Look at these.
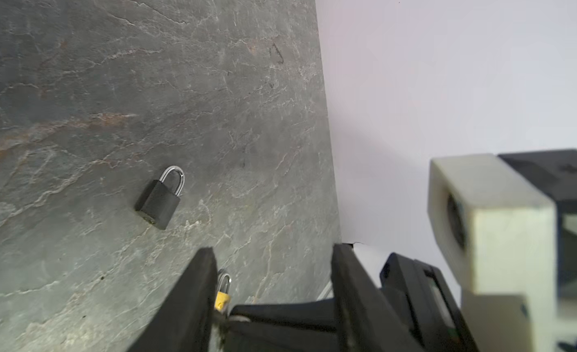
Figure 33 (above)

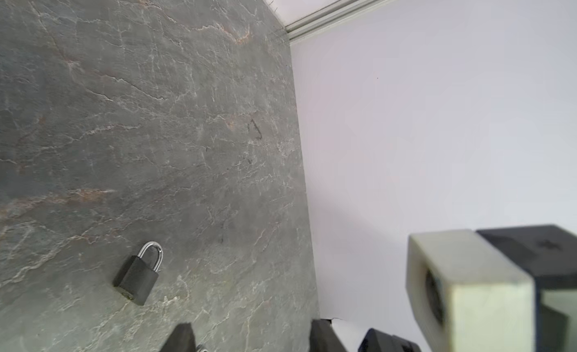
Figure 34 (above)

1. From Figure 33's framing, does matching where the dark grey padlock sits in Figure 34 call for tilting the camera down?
no
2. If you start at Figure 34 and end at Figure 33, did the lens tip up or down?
down
